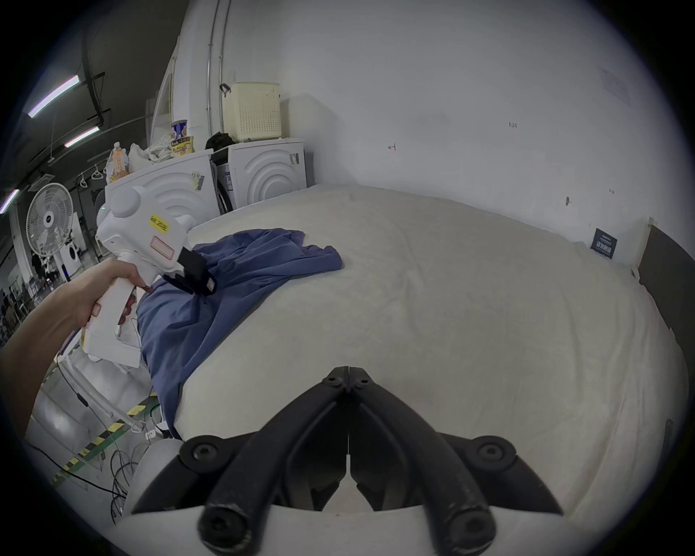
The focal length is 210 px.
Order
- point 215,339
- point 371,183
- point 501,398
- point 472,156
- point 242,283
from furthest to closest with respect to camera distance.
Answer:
point 371,183
point 472,156
point 242,283
point 215,339
point 501,398

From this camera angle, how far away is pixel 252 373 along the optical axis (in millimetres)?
207

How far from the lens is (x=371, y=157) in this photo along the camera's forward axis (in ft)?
3.65

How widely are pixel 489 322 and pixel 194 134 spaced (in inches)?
86.58

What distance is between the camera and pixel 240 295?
11.98 inches

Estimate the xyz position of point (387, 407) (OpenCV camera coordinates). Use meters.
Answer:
(0.016, 0.051, 0.070)

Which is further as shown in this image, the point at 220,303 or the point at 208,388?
the point at 220,303

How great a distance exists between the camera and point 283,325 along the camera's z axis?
270 mm

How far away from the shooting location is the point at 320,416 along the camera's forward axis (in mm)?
66

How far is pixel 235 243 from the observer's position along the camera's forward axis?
1.517ft

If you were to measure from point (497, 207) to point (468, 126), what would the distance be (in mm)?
429

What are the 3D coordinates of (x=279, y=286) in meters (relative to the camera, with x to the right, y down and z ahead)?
(-0.116, 0.015, 0.342)

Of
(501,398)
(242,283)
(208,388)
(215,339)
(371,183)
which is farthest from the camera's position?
(371,183)

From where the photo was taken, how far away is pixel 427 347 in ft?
0.75

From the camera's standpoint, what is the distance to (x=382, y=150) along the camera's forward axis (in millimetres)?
1044

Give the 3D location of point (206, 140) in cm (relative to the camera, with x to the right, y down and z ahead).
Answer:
(-124.4, -121.2, 126.3)

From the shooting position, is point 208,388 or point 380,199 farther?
point 380,199

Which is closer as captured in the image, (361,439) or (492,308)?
(361,439)

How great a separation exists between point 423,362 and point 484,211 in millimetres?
871

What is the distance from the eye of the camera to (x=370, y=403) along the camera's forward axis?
73mm

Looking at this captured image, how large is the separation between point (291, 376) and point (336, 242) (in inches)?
12.84

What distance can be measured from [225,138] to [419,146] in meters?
1.17

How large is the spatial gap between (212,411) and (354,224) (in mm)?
525
